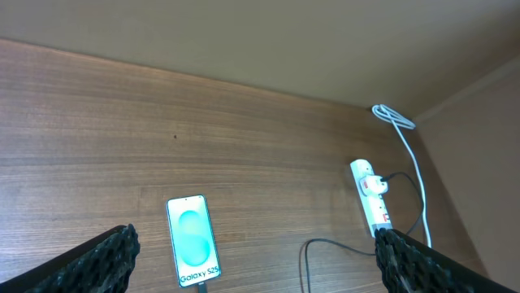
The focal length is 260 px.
Give the horizontal offset in the image from the fingertips to the phone at (196, 256). (Unit: mm) Just the number. Positive means left.
Answer: 107
How far does the hand have to reach forward to get level with the phone at (196, 256)? (Unit: mm) Just the number.
Answer: 241
on the wrist cam picture how far up or down is the phone at (196, 256) from where the fingers aim
(Unit: mm) Just the number. Positive means down.
Answer: 283
